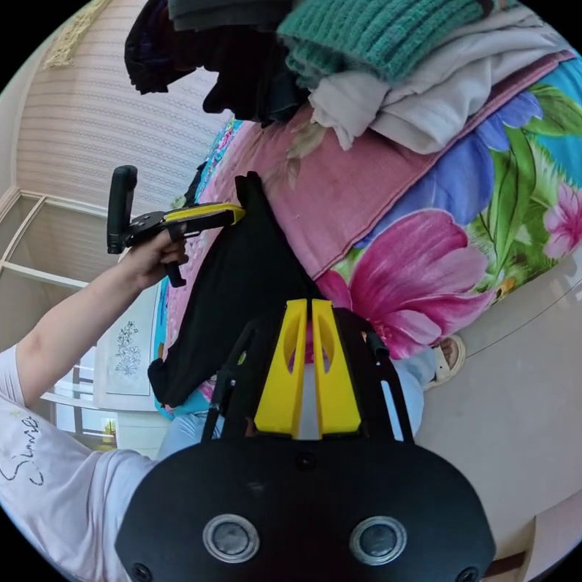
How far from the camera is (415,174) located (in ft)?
0.37

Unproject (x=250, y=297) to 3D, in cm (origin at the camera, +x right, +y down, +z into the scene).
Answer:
(-5.3, 0.8, 26.4)

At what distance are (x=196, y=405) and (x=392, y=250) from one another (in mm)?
709

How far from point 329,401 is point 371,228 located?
0.13 m

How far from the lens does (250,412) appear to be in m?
0.06

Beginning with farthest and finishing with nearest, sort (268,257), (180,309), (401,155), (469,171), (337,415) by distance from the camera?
(180,309) > (268,257) > (401,155) > (469,171) > (337,415)

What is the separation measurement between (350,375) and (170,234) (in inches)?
11.07

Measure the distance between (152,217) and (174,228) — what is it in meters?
0.05

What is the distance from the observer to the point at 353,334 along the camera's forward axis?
8.9cm

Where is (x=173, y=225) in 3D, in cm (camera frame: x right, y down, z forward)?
(-16.1, -9.0, 24.8)

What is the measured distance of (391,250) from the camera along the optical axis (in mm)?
139

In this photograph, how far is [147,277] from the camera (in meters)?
0.28

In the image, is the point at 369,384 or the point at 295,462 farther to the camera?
the point at 369,384

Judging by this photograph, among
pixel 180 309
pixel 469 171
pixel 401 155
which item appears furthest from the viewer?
pixel 180 309

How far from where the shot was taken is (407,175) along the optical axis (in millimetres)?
117

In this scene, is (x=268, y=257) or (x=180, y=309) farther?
(x=180, y=309)

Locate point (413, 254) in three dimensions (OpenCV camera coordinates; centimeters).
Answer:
(8.7, -2.7, 13.0)

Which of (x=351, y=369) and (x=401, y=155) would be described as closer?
(x=351, y=369)

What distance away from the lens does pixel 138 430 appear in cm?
118.0

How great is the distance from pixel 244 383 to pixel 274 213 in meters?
0.21

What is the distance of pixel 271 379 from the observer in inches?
2.82

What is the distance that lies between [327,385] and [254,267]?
208 millimetres

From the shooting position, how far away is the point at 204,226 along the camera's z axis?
0.894ft
